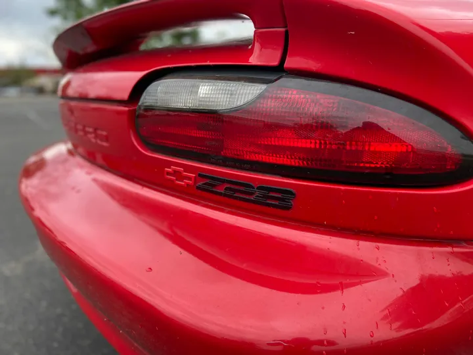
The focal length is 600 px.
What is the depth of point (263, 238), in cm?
73.1
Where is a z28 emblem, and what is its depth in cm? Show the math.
Position in the image: (248, 191)
Opposite edges: (197, 185), (292, 200)
Size in the image = √((292 − 197)² + (200 − 185)²) = 96 px
True size ≈ 12.0 cm
Distance from the camera = focal length × true size ÷ size in the image = 600 × 12.0 ÷ 96 = 75.0 cm
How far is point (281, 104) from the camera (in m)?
0.721
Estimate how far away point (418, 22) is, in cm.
65.6
